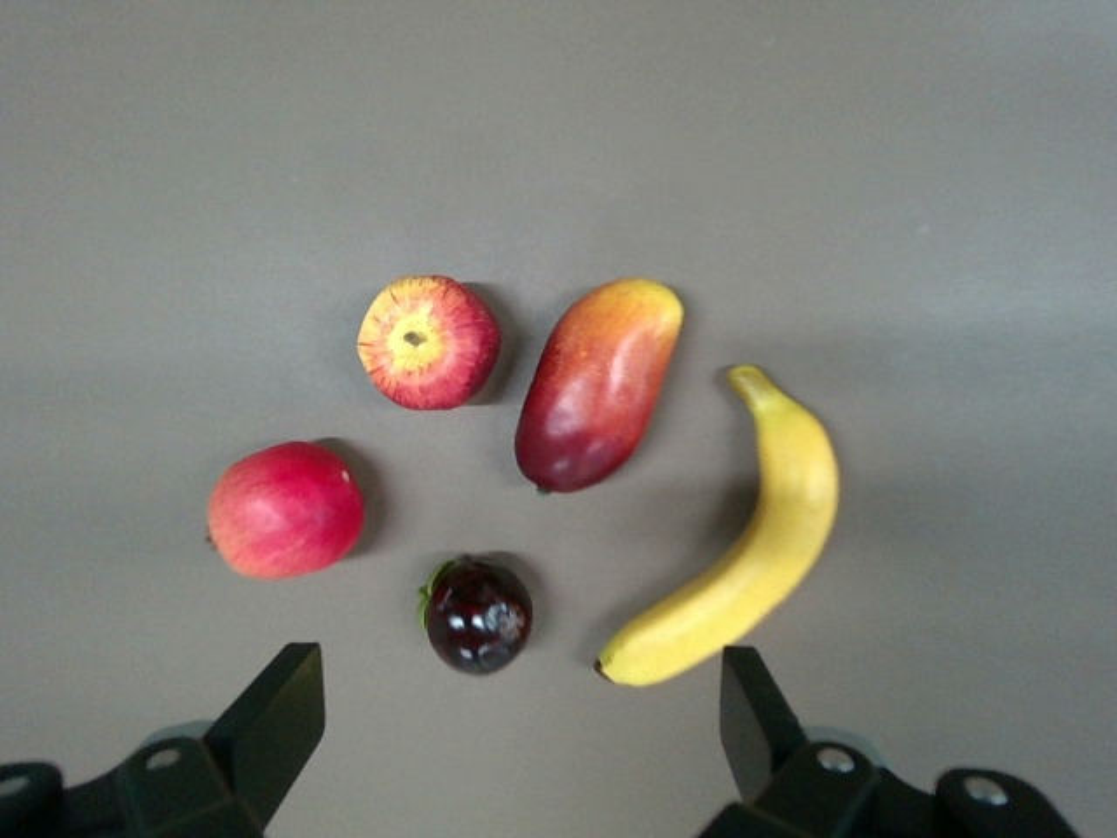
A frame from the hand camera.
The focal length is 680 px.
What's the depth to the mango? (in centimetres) ~33.2 cm
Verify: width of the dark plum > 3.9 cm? yes
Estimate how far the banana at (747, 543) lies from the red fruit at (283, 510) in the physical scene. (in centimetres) ~24.3 cm
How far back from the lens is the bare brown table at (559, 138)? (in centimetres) ~37.5 cm
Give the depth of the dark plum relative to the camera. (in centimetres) ~35.8 cm
